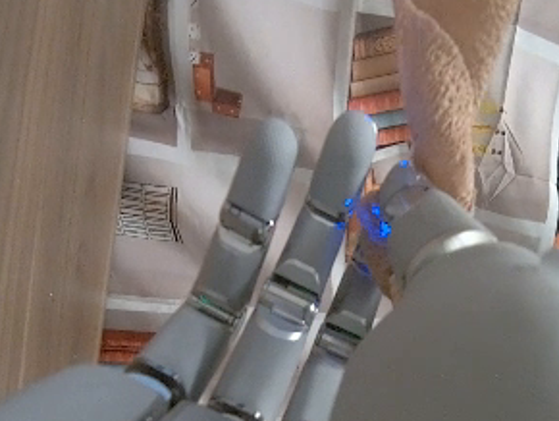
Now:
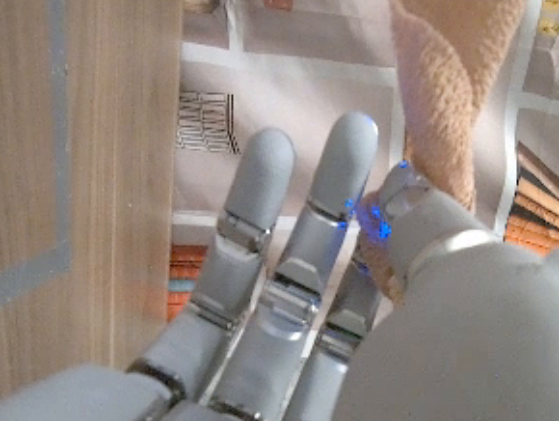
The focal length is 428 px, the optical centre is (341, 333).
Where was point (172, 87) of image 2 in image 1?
[114, 178]
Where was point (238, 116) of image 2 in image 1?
[180, 207]
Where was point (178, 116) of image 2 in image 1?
[119, 205]
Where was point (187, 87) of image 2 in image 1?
[131, 178]
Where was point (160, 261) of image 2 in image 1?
[88, 348]
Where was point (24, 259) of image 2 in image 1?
out of view
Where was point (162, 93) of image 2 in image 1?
[102, 184]
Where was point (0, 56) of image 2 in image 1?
out of view
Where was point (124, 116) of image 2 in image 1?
[50, 209]
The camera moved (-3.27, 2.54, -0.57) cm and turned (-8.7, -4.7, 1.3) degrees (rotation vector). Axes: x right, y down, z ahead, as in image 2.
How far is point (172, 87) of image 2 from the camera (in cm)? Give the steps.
Same point in image 1: (114, 178)
Lens distortion: small, but non-square pixels can throw off triangulation
Depth by eye ≈ 47.5 cm
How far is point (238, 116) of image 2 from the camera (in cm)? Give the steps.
Same point in image 1: (180, 207)
Lens distortion: small, but non-square pixels can throw off triangulation
Depth by eye ≈ 52.6 cm
